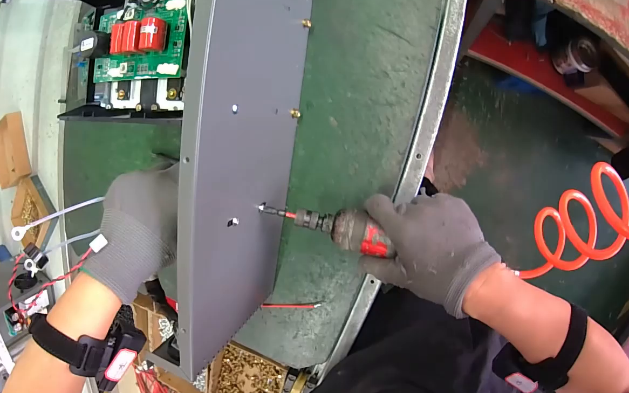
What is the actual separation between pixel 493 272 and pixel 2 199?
118.6cm

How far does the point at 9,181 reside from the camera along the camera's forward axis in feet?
1.916

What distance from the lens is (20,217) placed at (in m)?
0.609

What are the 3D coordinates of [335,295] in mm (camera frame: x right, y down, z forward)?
(30, 130, 427)

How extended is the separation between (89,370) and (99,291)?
0.227 feet

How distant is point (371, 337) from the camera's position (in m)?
0.503

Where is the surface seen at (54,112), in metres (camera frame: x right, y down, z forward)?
(-0.526, -0.206, 0.522)

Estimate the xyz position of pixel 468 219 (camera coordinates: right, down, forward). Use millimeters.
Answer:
(136, 15, 271)

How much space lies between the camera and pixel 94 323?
20.8cm

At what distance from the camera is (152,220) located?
24.5cm

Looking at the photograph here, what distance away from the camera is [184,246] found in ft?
0.750

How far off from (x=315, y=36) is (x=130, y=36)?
0.705 feet

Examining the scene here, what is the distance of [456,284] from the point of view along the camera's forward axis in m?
0.244

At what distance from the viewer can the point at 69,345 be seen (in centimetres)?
18.6

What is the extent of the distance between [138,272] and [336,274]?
0.837 ft

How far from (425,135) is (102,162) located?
520 mm

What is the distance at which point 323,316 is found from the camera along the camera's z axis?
1.440ft
